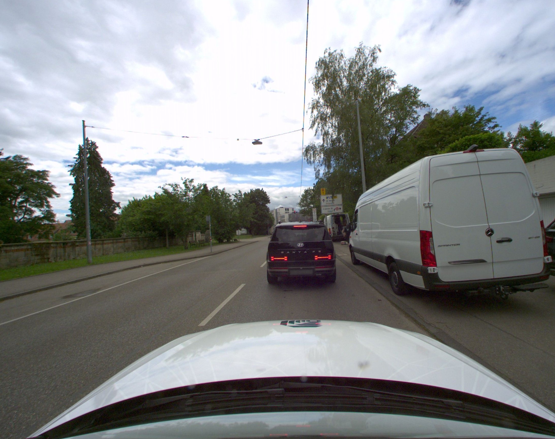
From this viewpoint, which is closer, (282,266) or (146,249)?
(282,266)

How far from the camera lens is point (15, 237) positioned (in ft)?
137

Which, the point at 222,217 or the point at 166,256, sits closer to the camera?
the point at 166,256

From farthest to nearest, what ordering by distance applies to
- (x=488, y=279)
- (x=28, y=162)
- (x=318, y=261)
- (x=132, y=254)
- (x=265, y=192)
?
(x=265, y=192)
(x=28, y=162)
(x=132, y=254)
(x=318, y=261)
(x=488, y=279)

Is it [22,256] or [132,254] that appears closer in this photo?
[22,256]

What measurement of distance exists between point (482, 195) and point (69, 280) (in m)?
13.3

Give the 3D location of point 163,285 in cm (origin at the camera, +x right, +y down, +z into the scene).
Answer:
(-345, 200, 785)

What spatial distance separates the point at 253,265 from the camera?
414 inches

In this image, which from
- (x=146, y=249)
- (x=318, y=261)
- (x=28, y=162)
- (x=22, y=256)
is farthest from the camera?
(x=28, y=162)

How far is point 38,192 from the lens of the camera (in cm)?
4130

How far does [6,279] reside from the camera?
1089 centimetres

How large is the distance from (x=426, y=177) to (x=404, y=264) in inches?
64.3

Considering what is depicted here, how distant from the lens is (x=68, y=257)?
17668 millimetres

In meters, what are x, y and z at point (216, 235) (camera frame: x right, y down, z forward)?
(-7.97, 2.11, 33.63)

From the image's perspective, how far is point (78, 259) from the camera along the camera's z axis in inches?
670

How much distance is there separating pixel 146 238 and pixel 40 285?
1859 cm

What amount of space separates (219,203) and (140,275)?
22.5 m

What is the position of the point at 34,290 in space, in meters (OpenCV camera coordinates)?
(-7.87, 2.30, 8.71)

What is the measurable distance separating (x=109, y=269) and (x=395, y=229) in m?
13.7

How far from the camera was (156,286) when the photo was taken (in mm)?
7681

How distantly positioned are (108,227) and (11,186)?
44.8 ft

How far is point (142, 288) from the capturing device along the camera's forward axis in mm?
7785

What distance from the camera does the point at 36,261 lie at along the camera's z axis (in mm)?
15550
